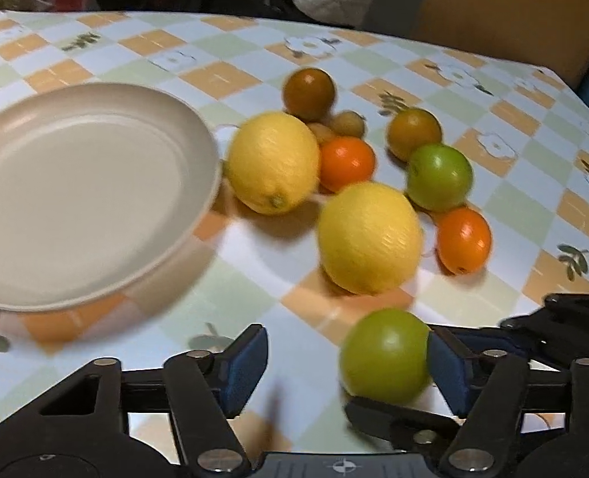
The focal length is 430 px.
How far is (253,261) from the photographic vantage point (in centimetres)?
24.0

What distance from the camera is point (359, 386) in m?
0.171

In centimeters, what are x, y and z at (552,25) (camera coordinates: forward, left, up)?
(55.4, -42.3, 36.4)

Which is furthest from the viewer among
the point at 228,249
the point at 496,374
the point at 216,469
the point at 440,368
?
the point at 228,249

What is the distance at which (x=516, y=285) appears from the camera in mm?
257

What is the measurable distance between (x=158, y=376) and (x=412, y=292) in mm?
177

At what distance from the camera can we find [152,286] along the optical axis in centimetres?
21.8

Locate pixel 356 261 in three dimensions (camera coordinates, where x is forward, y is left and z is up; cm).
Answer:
(20.8, -3.0, -1.1)

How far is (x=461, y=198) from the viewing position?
0.896 ft

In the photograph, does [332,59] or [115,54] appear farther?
[332,59]

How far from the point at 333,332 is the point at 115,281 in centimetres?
11.3

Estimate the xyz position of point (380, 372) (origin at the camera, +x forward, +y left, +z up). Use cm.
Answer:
(16.5, -3.4, -5.4)

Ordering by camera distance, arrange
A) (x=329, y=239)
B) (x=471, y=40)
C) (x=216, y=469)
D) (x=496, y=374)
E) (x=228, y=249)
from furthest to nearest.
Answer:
(x=471, y=40) > (x=228, y=249) > (x=329, y=239) > (x=496, y=374) > (x=216, y=469)

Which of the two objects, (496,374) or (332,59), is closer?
(496,374)

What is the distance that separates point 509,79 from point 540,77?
0.312 ft

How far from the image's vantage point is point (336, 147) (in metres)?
0.271

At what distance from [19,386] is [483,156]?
0.383m

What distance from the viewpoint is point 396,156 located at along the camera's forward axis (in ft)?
1.072

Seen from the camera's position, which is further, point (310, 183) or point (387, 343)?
point (310, 183)

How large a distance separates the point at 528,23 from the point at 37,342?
30.27 inches

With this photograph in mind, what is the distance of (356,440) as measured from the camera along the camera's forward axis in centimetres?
18.0

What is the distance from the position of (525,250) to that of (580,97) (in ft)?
1.732

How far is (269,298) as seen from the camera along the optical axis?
22.6 cm
